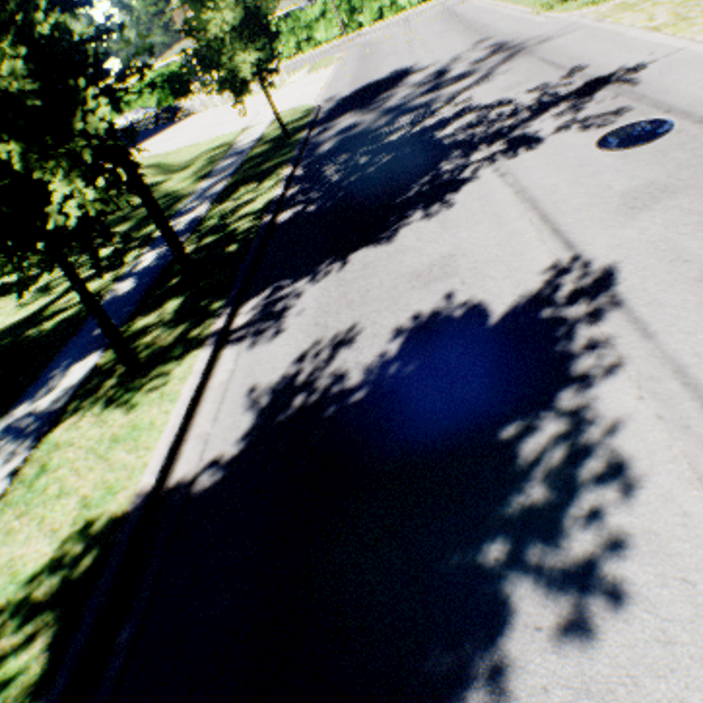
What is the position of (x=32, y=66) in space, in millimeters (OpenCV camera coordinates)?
(-3160, -2854, 6094)

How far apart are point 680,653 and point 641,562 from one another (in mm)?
522

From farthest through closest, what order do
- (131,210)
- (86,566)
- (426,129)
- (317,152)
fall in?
(131,210) > (317,152) > (426,129) > (86,566)

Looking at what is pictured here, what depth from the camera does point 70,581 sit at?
18.7 ft

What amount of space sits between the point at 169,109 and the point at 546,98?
31.3 metres

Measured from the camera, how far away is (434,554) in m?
4.38

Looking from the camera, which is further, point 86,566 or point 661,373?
point 86,566

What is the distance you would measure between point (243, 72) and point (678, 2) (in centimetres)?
1163

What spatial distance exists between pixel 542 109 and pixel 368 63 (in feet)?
63.6

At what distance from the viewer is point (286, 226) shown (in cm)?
1174

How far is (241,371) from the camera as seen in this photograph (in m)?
7.68

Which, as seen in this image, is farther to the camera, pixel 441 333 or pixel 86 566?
pixel 441 333

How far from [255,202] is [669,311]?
1023 centimetres

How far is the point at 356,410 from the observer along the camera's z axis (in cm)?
604

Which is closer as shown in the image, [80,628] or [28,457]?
[80,628]

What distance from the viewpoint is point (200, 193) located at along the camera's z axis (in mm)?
16961

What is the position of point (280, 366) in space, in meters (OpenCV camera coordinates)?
(-0.79, 0.11, 7.38)

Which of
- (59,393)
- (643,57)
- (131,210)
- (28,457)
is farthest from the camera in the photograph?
(131,210)

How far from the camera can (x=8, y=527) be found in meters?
6.83

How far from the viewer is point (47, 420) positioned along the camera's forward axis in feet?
28.2

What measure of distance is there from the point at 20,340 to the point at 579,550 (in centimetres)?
1139

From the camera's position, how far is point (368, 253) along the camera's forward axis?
901cm

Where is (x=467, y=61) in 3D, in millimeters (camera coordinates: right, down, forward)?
(3720, -9379, 18540)
